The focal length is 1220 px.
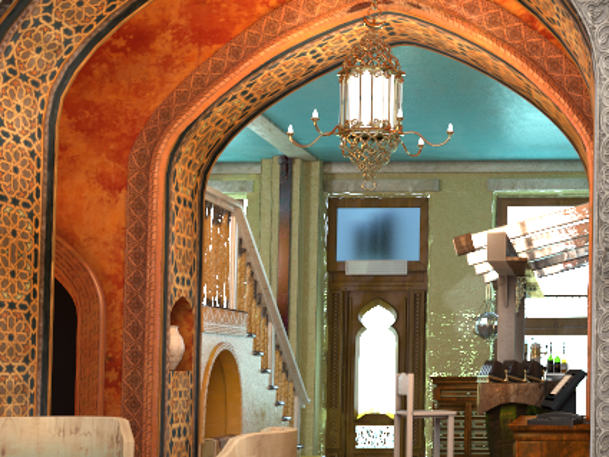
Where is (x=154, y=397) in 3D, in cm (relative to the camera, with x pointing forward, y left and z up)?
(1045, 119, -141)

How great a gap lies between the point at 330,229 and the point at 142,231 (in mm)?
7966

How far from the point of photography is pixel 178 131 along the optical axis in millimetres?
10680

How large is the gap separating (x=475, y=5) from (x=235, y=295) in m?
4.34

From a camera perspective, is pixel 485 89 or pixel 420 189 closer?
pixel 485 89

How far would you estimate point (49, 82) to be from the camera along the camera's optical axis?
847 centimetres

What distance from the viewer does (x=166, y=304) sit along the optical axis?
10.7 meters

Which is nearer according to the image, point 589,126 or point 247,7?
point 589,126

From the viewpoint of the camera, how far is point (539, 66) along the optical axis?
10083 millimetres

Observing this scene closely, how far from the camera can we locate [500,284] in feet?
40.8

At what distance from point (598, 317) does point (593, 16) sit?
66.3 inches

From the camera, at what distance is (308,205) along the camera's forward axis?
18.1m

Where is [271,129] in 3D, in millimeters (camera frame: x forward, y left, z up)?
(15909, 387, 1230)

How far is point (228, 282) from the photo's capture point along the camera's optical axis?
12.9 meters

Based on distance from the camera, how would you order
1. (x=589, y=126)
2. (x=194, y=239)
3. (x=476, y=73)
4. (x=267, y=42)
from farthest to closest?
(x=476, y=73) → (x=194, y=239) → (x=267, y=42) → (x=589, y=126)

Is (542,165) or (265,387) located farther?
(542,165)

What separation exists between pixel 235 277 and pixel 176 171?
2312mm

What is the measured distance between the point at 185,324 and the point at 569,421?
17.8ft

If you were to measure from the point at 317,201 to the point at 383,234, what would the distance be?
111cm

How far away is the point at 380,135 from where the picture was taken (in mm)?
9401

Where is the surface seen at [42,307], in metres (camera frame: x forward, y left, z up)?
(8.42, 1.66, -0.53)

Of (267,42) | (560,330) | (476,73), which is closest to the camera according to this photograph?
(267,42)

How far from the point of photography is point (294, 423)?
1573 cm
